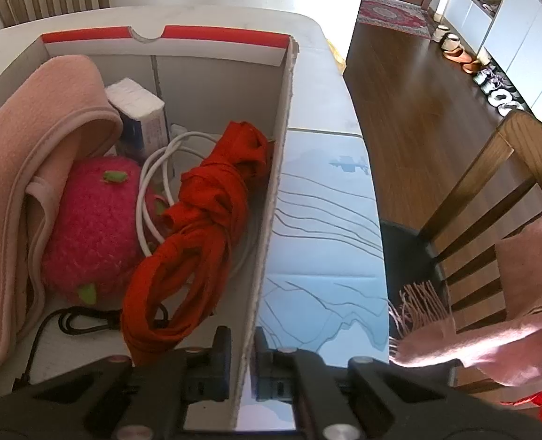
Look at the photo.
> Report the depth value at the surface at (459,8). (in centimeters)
That's 199.4 centimeters.
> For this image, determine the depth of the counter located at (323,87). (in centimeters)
Depth: 35.7 centimeters.
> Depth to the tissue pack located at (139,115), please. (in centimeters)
Roughly 20.3 centimeters from the viewpoint.
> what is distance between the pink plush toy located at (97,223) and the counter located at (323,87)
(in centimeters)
My estimate is 28.0 centimeters.
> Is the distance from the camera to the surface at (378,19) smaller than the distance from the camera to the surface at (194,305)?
nope
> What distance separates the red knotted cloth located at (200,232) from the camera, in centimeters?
Around 17.6 centimeters.
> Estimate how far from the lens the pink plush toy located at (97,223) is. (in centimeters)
The camera is 16.9 centimeters from the pink plush toy located at (97,223).
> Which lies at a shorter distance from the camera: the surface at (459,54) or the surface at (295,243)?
The surface at (295,243).
